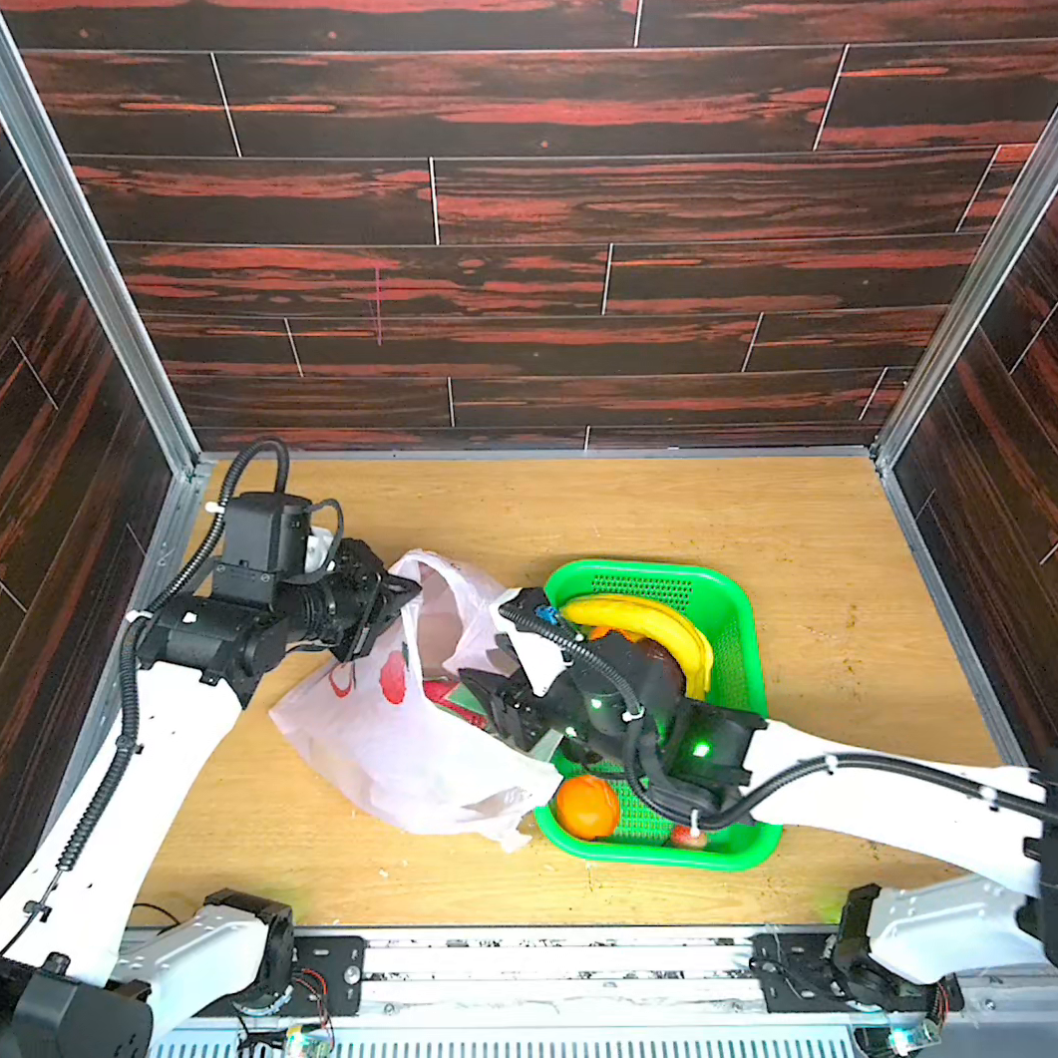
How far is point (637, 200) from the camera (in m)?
0.899
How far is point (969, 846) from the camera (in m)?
0.450
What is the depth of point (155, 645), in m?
0.502
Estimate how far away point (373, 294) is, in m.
1.004
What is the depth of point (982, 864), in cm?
45.4
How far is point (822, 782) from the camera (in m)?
0.507
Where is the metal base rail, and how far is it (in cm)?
(443, 992), 75.4 cm
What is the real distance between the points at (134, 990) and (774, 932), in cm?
62.2
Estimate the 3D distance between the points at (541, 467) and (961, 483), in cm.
62.7
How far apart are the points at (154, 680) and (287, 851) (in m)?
0.452
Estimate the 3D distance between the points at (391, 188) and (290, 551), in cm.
53.3
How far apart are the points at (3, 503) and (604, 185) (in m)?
0.783
